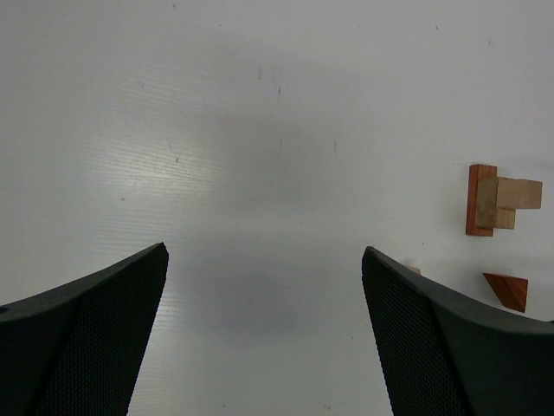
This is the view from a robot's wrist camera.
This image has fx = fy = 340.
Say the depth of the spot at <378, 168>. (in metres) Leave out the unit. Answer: 0.401
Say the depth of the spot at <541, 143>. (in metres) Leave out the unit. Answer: 0.460
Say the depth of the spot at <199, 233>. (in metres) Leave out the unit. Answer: 0.352
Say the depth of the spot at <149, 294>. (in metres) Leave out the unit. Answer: 0.129
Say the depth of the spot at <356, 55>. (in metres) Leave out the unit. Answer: 0.392
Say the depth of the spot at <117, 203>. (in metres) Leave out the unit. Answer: 0.333
